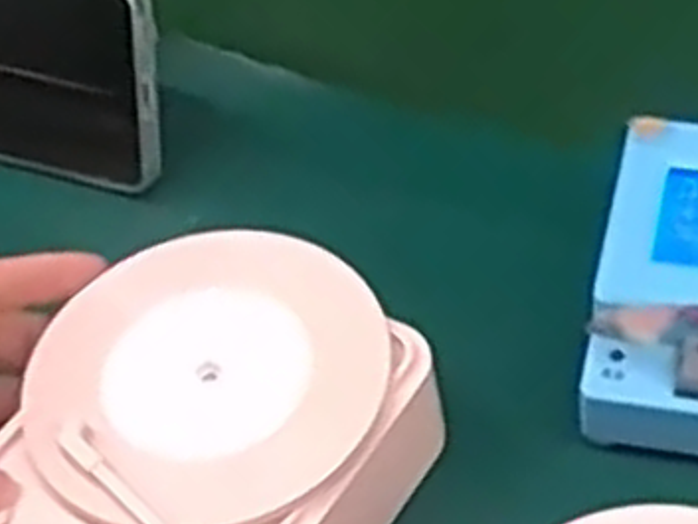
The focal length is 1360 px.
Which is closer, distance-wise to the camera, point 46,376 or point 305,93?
point 46,376

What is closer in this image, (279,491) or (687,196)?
(279,491)

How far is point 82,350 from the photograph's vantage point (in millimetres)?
399

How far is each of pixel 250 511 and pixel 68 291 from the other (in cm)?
9.8

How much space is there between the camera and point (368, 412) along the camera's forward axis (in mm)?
368

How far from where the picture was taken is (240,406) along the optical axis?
1.242 feet

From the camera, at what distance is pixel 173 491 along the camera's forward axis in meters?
0.36

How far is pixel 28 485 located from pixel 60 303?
5.9 centimetres

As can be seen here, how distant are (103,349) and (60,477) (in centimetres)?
4.4

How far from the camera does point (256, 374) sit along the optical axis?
38.5 cm

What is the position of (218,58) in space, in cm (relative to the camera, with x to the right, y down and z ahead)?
(-5.0, -7.8, 52.5)

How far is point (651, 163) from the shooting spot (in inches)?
16.36

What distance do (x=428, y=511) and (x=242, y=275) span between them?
6.29 inches

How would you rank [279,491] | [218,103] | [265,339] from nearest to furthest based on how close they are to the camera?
1. [279,491]
2. [265,339]
3. [218,103]

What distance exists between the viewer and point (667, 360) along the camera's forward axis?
0.39m

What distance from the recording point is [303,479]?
35.8 cm

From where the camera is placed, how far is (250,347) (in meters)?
0.39

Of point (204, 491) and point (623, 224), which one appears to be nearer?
point (204, 491)

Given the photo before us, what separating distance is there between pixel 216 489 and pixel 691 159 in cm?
17.7

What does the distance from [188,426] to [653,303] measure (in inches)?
5.26

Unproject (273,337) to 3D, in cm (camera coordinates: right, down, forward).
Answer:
(-2.1, 2.2, 39.2)

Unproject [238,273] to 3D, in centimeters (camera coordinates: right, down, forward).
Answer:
(-3.3, 0.4, 40.6)

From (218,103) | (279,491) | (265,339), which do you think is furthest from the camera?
(218,103)
